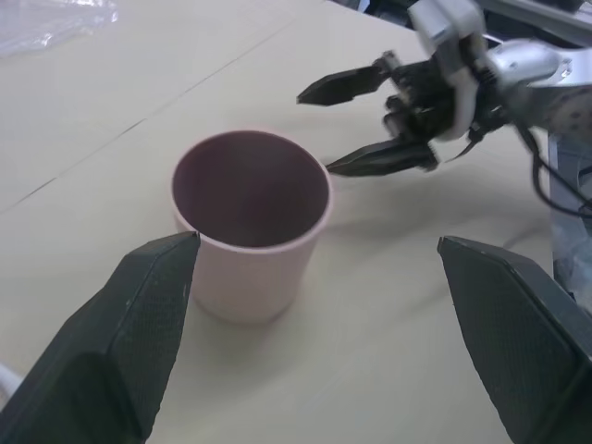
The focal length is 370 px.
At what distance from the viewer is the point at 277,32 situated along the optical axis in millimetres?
515

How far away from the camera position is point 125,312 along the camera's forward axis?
6.2 cm

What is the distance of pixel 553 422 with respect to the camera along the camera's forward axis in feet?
0.200

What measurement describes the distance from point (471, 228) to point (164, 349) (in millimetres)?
301

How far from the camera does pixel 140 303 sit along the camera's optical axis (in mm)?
65

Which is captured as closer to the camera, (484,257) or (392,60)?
(484,257)

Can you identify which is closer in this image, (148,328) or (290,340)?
(148,328)

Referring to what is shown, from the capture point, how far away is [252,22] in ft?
1.726

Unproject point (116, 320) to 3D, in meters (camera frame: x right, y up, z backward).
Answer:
(-0.030, -0.016, -0.060)

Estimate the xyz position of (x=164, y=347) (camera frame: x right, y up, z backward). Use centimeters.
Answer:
(-2.7, -2.6, -7.5)

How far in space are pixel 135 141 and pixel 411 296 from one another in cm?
27.1

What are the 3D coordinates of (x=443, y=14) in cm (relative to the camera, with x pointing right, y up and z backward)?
(9.6, 13.6, -23.4)

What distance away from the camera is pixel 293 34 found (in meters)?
0.520

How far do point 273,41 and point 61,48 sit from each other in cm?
25.6

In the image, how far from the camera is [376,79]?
1.002 feet

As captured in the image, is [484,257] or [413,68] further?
[413,68]

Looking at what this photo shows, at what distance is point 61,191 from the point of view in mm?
285

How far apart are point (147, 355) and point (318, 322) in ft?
0.605

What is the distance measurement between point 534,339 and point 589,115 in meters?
0.315

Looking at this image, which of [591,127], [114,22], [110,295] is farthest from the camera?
[114,22]

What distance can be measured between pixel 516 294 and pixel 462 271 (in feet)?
0.063

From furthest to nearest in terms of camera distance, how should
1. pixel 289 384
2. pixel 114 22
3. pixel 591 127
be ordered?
pixel 114 22 → pixel 591 127 → pixel 289 384

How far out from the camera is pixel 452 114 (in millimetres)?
274
